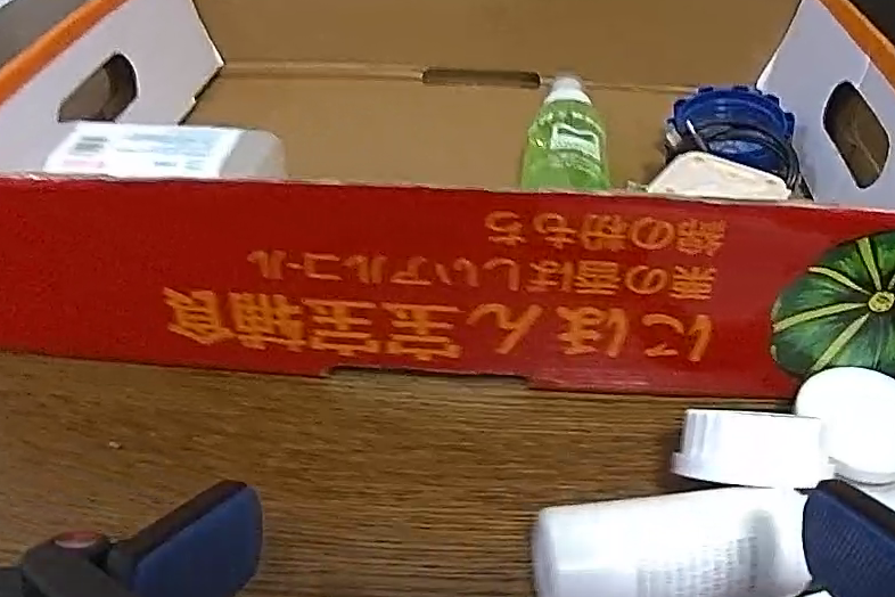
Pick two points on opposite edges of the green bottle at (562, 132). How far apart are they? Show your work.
Physical size ≈ 3.0 cm
Edges: (526, 132), (606, 134)
Size in pixels = √((606 − 526)² + (134 − 132)²) = 80 px
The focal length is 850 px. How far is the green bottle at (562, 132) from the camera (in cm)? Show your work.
Depth = focal length × physical size / size in pixels = 850 × 3.0 / 80 = 31.9 cm
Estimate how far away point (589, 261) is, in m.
0.21
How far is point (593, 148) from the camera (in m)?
0.30
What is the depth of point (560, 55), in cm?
41.2
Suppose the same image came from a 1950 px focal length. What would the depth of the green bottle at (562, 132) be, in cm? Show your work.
Depth = focal length × physical size / size in pixels = 1950 × 3.0 / 80 = 73.1 cm
